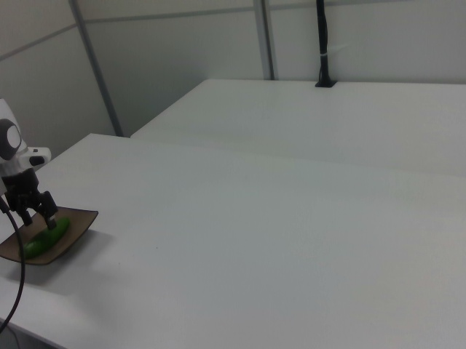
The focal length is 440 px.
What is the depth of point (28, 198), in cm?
110.5
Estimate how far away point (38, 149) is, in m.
1.096
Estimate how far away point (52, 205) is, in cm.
110.6
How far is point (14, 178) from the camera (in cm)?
106.2
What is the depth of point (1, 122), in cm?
96.2
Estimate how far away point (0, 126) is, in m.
0.947
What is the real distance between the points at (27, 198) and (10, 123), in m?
0.213
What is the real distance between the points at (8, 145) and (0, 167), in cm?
11.9
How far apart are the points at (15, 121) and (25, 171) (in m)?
0.129
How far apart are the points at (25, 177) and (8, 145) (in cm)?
14.3
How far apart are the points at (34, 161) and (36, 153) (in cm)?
2.0
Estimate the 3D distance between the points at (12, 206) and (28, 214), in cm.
4.2
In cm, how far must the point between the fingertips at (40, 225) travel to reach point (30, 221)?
4.3
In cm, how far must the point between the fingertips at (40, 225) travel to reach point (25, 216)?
4.9
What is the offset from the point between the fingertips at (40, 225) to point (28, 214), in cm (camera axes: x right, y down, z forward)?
-3.9, -2.9, 1.4
